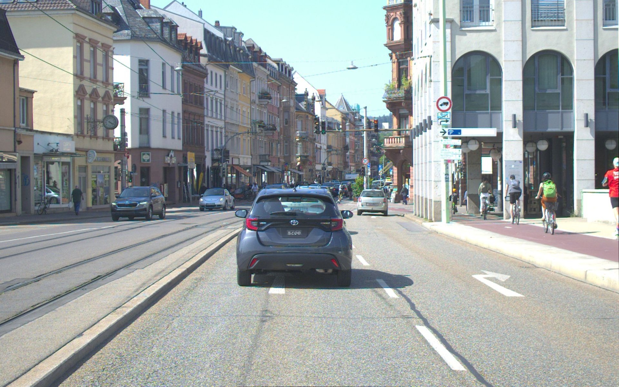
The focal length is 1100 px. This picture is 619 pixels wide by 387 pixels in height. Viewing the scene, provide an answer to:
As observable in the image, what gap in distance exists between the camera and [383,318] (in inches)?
510

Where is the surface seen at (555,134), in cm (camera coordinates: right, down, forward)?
(1123, -246, 5006)

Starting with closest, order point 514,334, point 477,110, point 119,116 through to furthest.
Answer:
point 514,334
point 477,110
point 119,116

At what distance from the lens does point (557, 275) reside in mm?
19263

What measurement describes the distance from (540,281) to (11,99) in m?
42.2

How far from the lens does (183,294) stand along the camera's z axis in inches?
601

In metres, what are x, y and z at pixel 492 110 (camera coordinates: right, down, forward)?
(7.45, -3.18, 44.57)

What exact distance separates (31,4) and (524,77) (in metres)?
34.2

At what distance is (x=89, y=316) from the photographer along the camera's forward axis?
40.3 ft

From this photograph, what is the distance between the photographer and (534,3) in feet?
145

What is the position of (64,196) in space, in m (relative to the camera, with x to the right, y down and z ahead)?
(-14.55, 0.40, 66.07)

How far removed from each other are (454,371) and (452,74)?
118 ft

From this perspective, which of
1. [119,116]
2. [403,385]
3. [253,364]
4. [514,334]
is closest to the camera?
[403,385]

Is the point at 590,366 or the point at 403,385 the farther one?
the point at 590,366

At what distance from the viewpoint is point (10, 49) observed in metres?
54.8

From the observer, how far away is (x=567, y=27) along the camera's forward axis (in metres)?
44.2

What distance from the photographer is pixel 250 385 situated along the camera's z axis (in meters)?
8.45

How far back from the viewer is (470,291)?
1643 cm

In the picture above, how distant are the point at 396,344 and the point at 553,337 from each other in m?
1.71

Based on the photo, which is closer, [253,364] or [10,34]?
[253,364]

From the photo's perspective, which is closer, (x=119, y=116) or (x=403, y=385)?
(x=403, y=385)

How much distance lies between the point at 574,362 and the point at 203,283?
816 centimetres

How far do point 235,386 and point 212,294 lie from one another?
7.29 m
